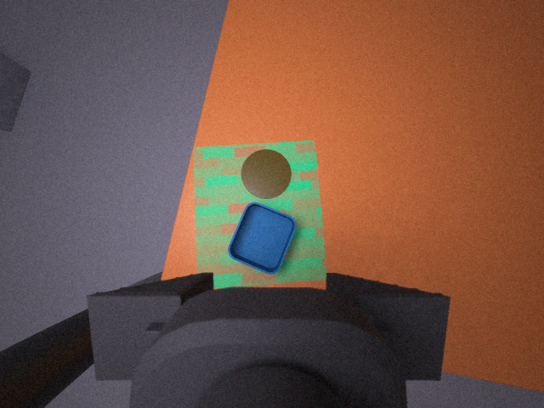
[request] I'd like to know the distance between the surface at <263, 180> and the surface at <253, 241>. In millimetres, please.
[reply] 125
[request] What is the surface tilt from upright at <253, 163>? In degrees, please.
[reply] 90
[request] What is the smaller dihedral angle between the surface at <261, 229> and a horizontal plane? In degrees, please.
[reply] 0
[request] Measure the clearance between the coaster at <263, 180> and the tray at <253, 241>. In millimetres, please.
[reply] 14
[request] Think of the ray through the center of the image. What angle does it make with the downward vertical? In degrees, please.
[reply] 6
